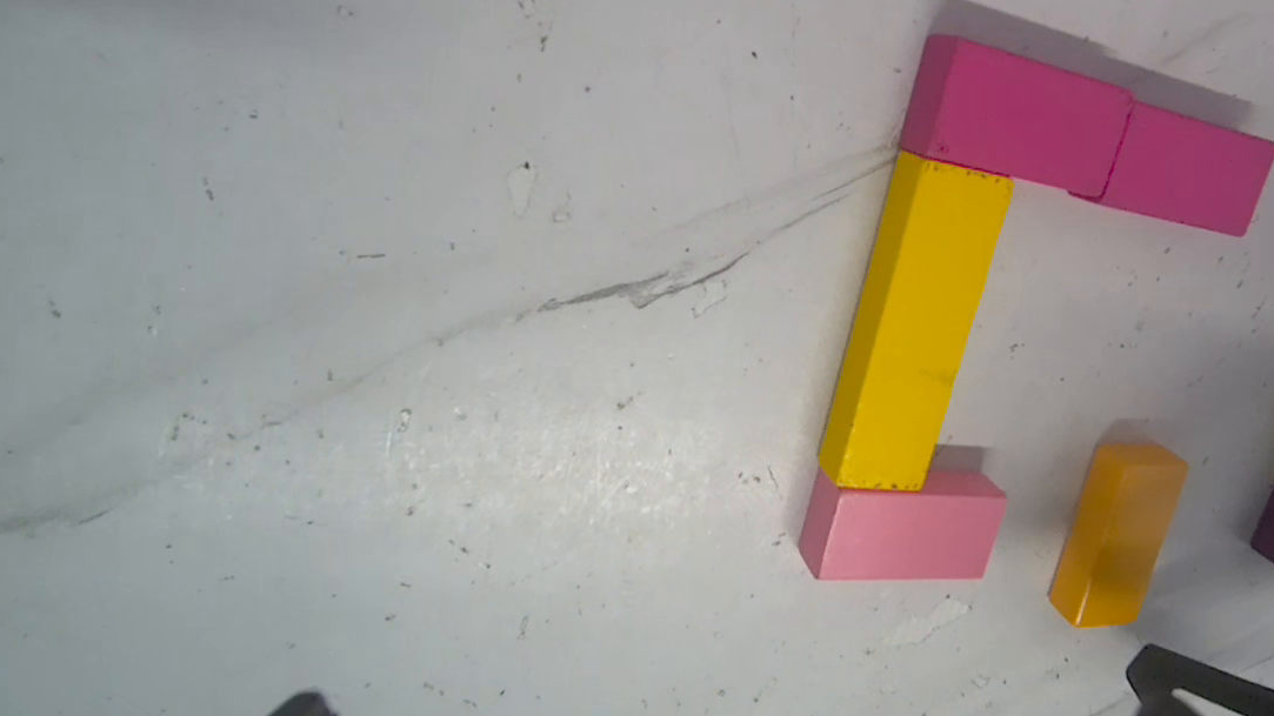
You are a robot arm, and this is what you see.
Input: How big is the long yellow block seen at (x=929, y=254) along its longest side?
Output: 8.7 cm.
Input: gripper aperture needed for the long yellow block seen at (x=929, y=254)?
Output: 3.2 cm.
